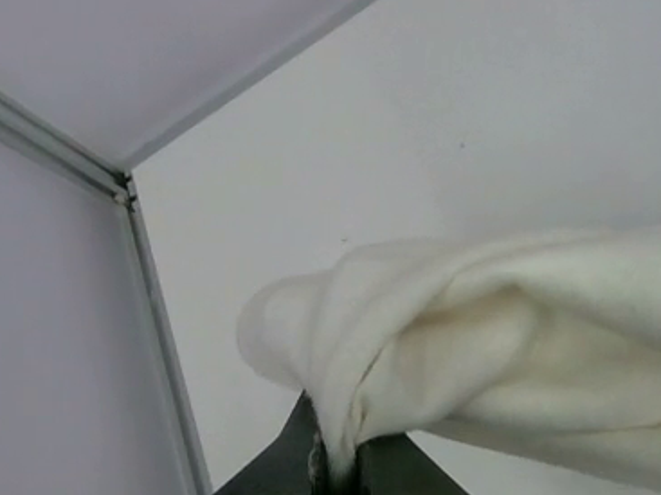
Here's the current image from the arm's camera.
depth reading for the spot at (488,33) - 64.0 centimeters
the spot at (148,279) depth - 75.4 centimeters
farther item, the spot at (580,483) vs the spot at (117,441) - the spot at (117,441)
the spot at (139,461) distance from lens - 62.6 centimeters
